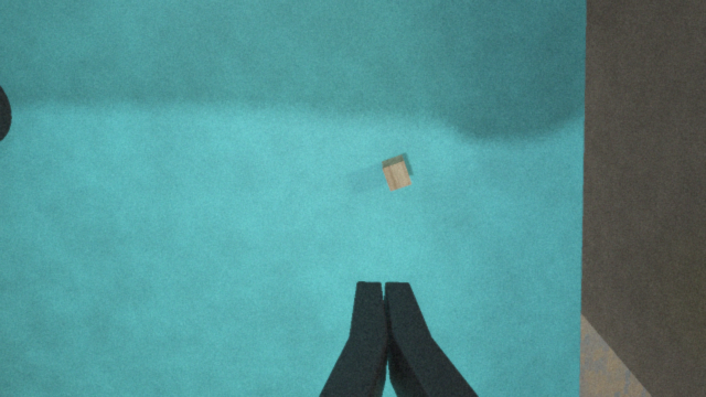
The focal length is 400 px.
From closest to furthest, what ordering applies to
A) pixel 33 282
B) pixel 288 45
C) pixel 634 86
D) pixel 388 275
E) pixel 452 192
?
pixel 288 45
pixel 452 192
pixel 388 275
pixel 33 282
pixel 634 86

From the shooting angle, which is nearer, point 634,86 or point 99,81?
point 99,81

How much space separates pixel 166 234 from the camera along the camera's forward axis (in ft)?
1.51

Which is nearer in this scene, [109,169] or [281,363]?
[109,169]

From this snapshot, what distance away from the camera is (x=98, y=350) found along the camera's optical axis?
1.699 feet

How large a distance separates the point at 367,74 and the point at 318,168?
0.11 metres

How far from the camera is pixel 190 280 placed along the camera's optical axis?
478 mm

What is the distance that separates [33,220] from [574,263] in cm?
62.6

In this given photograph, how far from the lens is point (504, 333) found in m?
0.47

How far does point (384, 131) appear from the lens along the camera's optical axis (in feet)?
1.35

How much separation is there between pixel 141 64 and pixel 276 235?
0.742 ft

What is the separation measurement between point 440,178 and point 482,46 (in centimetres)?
13.5

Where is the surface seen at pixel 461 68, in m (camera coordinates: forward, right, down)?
(0.388, 0.107, -0.127)

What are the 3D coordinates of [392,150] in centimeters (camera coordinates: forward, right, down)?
(41.6, 4.1, -5.1)

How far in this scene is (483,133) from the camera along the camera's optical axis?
406mm

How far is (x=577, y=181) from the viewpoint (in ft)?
1.36

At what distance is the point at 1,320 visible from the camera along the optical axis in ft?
1.68

